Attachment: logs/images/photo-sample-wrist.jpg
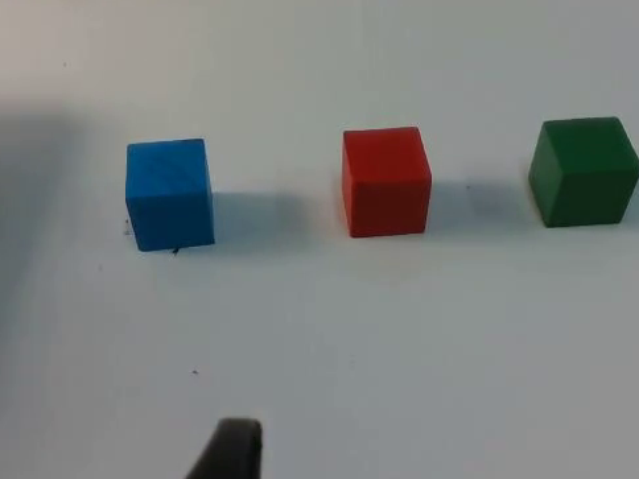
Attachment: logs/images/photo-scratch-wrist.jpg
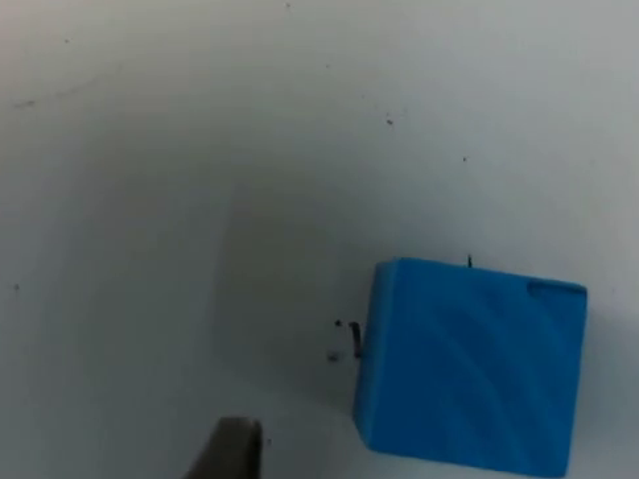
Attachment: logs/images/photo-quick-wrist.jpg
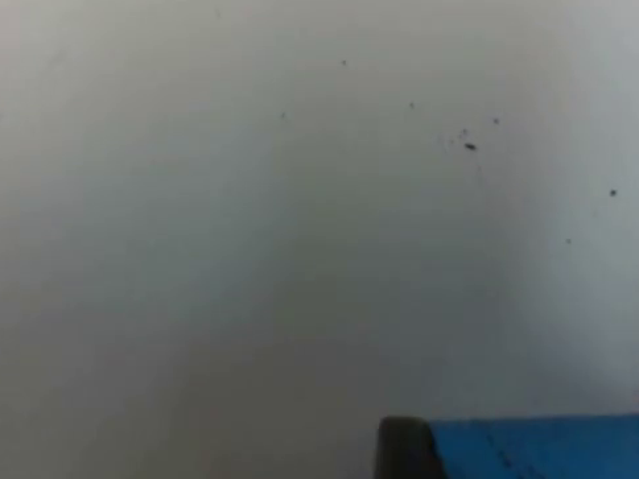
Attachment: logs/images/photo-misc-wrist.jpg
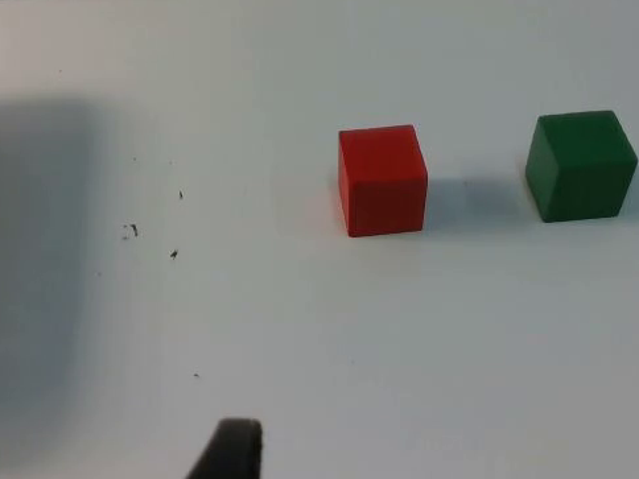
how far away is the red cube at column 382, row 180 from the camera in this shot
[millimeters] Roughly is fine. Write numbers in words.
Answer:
Four hundred seventy-six millimetres.
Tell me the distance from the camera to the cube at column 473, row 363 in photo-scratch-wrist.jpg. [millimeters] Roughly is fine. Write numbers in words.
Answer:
One hundred ninety-nine millimetres.
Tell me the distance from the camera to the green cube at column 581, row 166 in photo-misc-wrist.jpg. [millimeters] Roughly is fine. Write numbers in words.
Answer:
Four hundred seventy-eight millimetres.
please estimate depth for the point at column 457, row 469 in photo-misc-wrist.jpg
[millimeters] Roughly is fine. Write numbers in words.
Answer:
Four hundred three millimetres.
